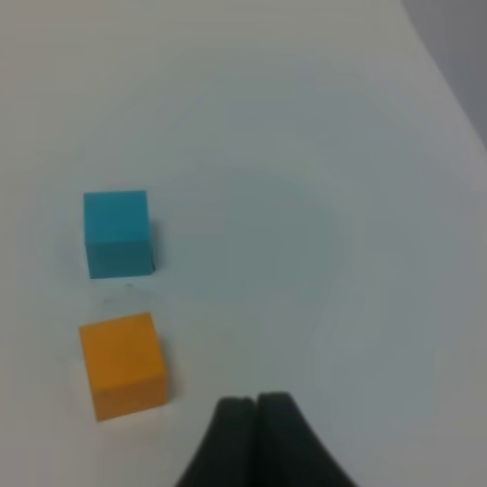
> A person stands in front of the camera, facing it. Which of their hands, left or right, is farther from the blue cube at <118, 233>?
left
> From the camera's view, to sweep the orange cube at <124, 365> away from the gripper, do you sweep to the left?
yes
